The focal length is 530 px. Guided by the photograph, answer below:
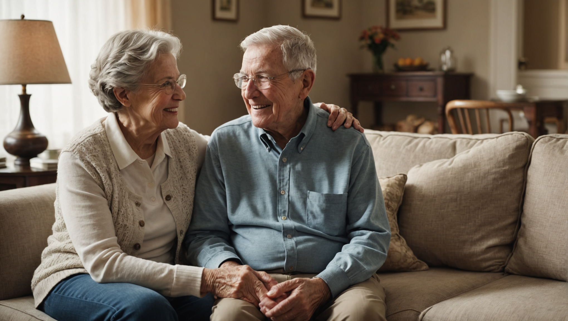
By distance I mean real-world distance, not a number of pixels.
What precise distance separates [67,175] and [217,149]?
1.59 feet

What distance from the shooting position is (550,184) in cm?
181

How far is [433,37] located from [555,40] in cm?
248

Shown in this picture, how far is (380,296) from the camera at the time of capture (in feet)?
5.21

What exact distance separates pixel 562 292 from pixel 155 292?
4.07 feet

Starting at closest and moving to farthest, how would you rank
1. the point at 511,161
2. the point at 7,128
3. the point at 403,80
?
the point at 511,161 < the point at 7,128 < the point at 403,80

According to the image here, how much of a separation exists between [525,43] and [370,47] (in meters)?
3.06

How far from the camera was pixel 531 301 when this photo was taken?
1579 mm

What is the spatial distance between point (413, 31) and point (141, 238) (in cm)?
447

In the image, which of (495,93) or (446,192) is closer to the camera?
(446,192)

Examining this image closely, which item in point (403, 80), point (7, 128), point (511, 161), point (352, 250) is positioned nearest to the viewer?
point (352, 250)

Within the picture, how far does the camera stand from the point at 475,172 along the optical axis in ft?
6.27

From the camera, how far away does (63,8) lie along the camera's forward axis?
3.31 metres

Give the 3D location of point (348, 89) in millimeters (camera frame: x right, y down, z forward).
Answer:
(688, -753, 5625)

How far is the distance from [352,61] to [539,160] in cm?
390

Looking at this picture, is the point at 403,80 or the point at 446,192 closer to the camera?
the point at 446,192

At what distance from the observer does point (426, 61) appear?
17.6 feet

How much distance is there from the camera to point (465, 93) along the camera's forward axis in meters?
5.12

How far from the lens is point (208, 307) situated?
1610 millimetres

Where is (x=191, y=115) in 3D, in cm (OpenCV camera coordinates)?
(-78, -37, 443)

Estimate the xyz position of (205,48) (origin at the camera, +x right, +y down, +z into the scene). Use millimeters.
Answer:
(-669, -944, 4484)

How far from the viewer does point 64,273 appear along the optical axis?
1.56 metres

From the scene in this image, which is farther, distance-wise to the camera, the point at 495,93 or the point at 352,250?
the point at 495,93
